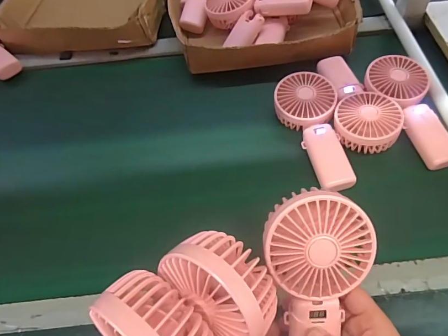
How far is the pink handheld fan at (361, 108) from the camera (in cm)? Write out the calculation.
Endpoints: (317, 66), (399, 134)
Physical size ≈ 15.6 cm
Size in pixels = √((399 − 317)² + (134 − 66)²) = 107 px
Focal length ≈ 350 px
Distance = focal length × physical size / size in pixels = 350 × 15.6 / 107 = 51.0 cm
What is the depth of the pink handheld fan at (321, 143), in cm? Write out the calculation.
Endpoints: (300, 71), (327, 189)
Physical size ≈ 16.8 cm
Size in pixels = √((327 − 300)² + (189 − 71)²) = 121 px
Distance = focal length × physical size / size in pixels = 350 × 16.8 / 121 = 48.6 cm
